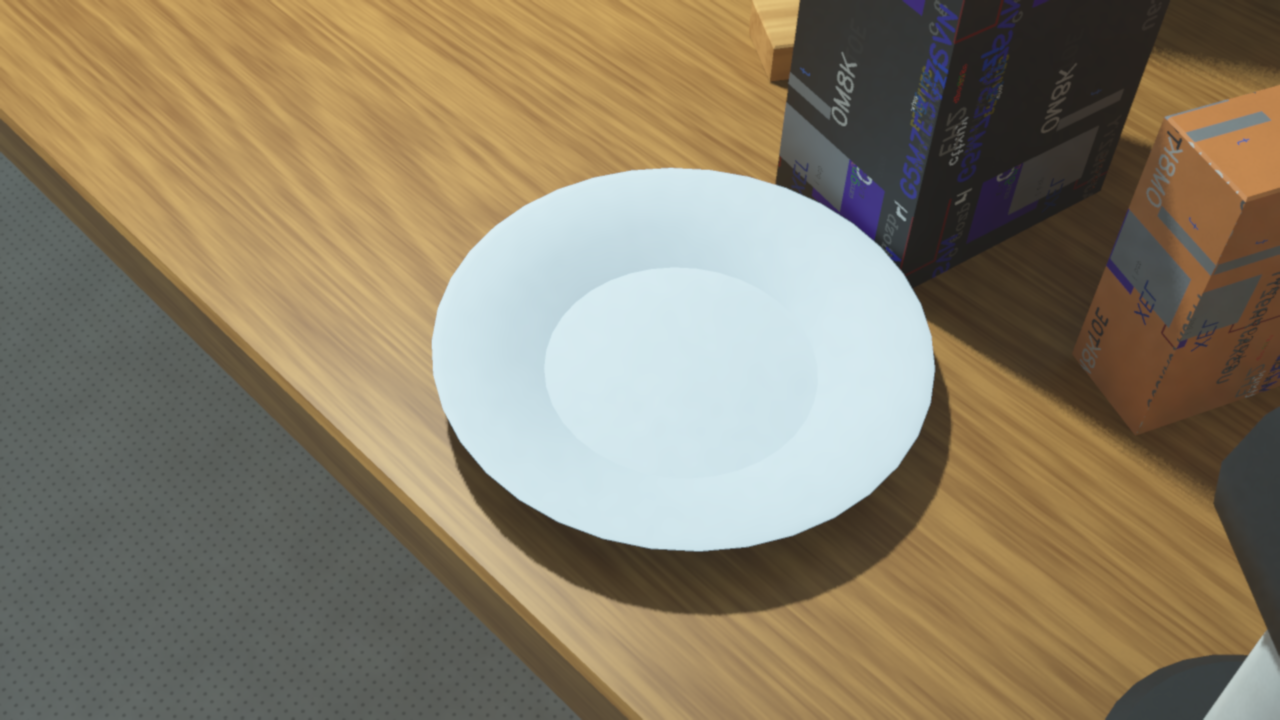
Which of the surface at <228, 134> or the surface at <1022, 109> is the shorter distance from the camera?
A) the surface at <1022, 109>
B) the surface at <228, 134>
A) the surface at <1022, 109>
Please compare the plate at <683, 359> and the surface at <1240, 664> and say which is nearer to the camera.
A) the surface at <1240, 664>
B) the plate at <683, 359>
A) the surface at <1240, 664>
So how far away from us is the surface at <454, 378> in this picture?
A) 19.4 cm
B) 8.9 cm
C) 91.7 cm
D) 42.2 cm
D) 42.2 cm
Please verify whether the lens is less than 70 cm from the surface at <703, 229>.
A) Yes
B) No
A) Yes
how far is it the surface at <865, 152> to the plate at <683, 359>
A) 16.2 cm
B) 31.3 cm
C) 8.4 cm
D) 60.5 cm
C) 8.4 cm
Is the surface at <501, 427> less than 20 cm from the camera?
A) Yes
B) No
B) No
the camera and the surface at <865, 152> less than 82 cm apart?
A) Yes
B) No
A) Yes
